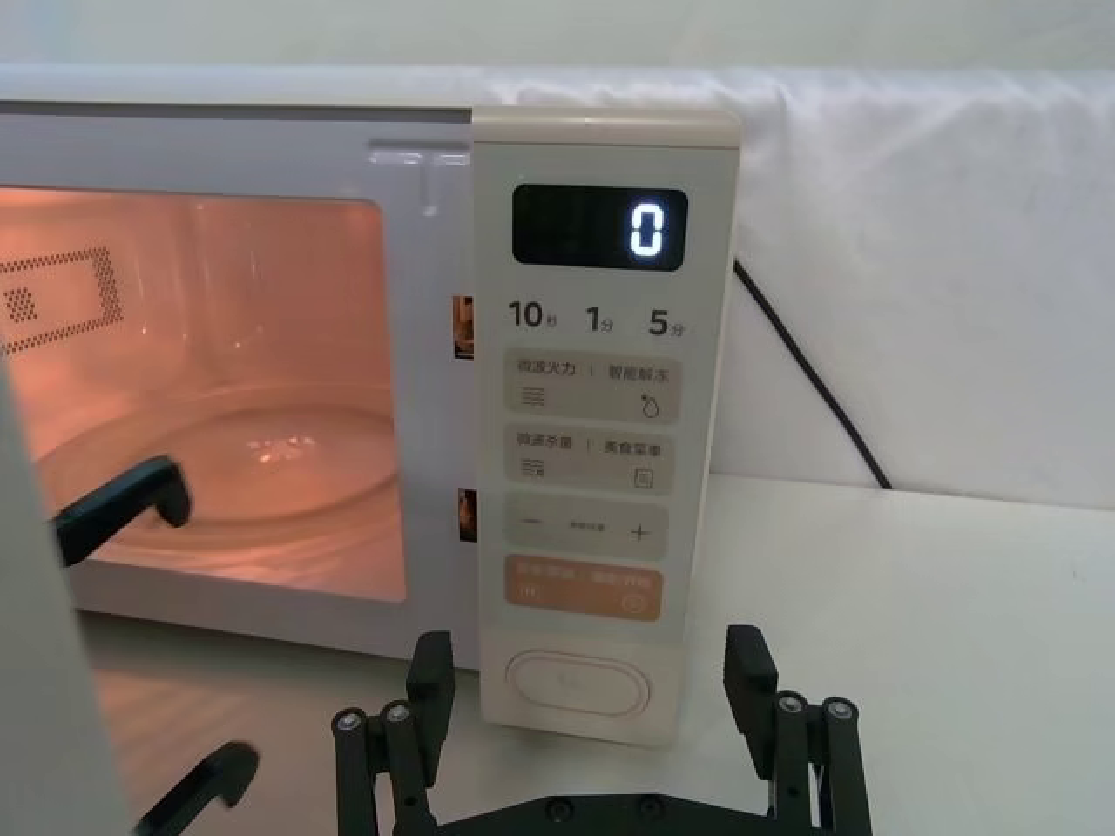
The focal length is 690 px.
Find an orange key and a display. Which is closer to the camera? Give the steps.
Orange key: pixel (586, 587), depth ~ 25.0 cm
Display: pixel (601, 227), depth ~ 20.2 cm
Comparison: 20.2 < 25.0
Closer to the camera: display
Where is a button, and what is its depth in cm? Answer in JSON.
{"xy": [568, 681], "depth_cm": 26.9}
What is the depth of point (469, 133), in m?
0.218
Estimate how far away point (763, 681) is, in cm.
15.5
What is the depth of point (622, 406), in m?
0.222
